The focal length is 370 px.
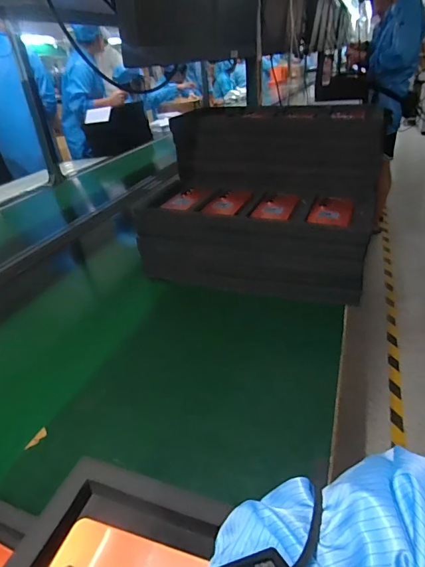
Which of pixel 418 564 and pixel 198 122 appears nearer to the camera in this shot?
pixel 418 564

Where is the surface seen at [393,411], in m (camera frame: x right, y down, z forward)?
(0.670, 0.474, 1.378)

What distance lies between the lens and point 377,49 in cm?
205.6

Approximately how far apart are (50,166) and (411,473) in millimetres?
1784

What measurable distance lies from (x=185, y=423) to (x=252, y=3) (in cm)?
109.5

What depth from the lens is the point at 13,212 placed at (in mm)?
1548

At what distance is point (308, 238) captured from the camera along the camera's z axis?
0.715m

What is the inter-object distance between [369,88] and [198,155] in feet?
5.736

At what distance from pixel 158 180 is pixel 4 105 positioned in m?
1.175

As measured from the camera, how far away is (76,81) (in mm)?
2135

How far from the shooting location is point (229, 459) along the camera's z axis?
0.475m

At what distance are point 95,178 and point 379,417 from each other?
1885 millimetres

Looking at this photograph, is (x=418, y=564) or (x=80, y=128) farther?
(x=80, y=128)

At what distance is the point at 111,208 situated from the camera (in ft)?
4.473

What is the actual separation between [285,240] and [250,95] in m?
0.733

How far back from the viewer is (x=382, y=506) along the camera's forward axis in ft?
0.696

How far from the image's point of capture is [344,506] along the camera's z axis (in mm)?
214

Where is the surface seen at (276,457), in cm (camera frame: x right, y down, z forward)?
(8.2, 22.3, 47.6)

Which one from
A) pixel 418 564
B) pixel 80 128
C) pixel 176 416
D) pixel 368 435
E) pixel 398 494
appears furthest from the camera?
pixel 80 128

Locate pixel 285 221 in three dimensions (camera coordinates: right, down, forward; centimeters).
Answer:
(14.4, -12.1, 72.8)

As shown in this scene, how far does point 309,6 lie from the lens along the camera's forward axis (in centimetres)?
181.1

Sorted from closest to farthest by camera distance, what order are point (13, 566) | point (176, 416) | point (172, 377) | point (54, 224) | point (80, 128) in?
point (13, 566), point (176, 416), point (172, 377), point (54, 224), point (80, 128)
